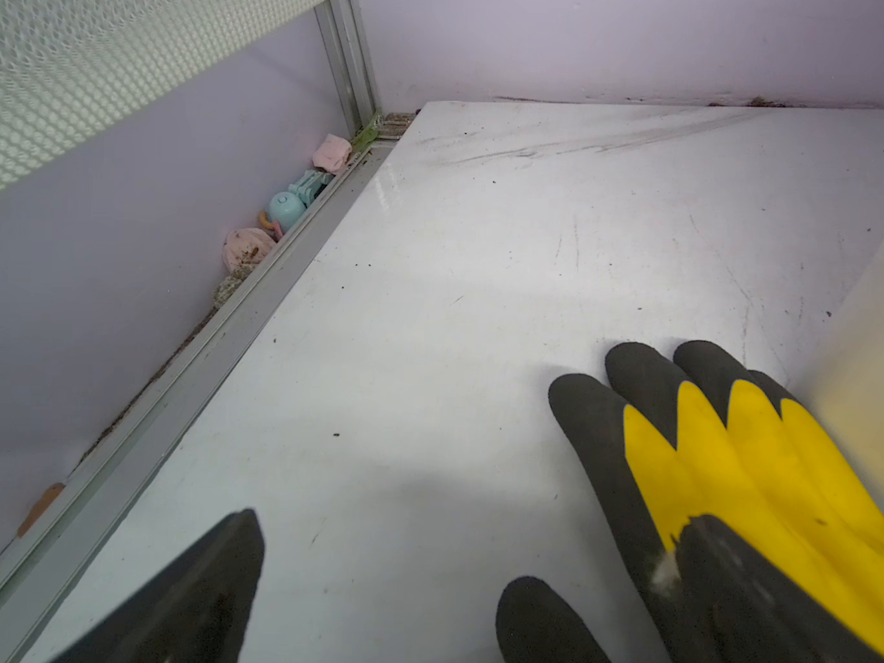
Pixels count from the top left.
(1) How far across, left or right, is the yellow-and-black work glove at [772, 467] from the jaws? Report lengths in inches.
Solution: 4.0 inches to the right
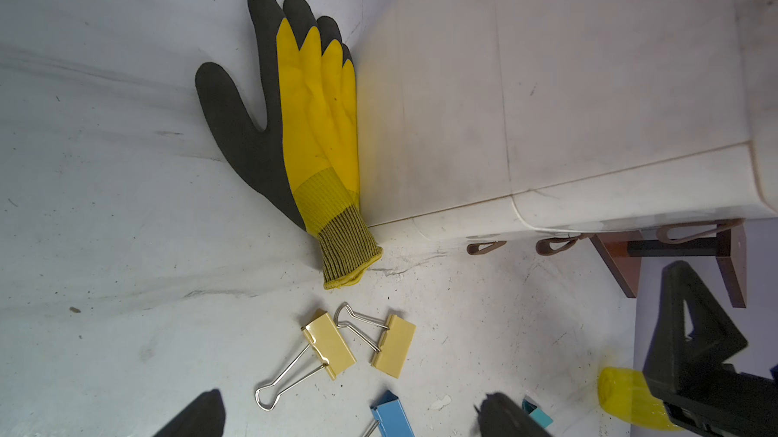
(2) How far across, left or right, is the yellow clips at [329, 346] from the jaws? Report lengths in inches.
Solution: 0.9 inches to the left
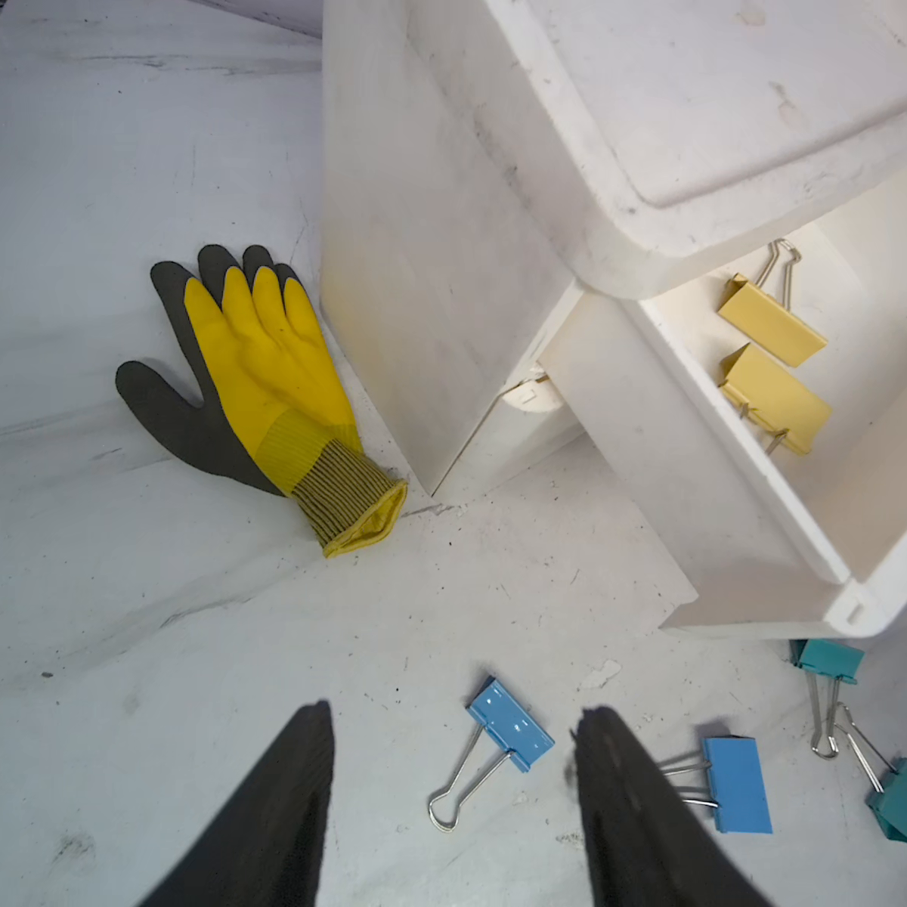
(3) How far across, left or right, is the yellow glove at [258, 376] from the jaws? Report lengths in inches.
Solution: 5.4 inches to the left
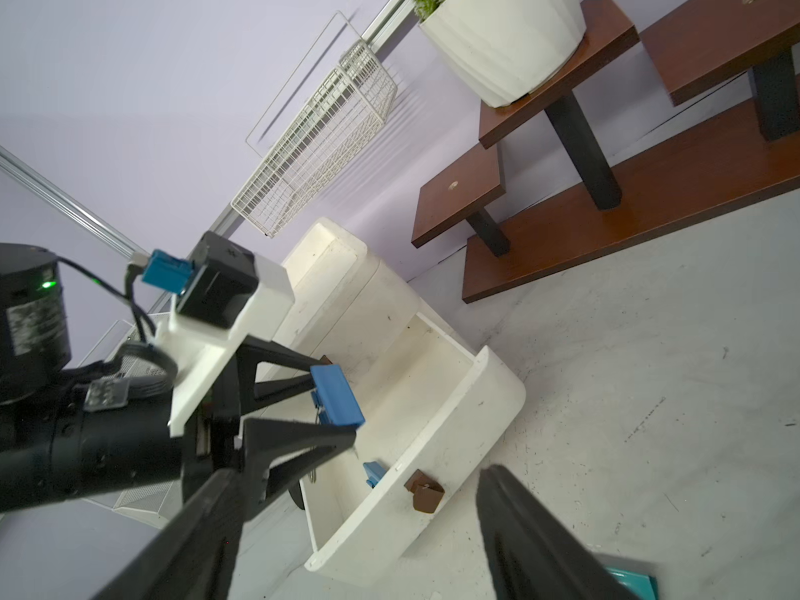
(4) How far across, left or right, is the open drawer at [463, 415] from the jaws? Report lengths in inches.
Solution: 3.9 inches to the right
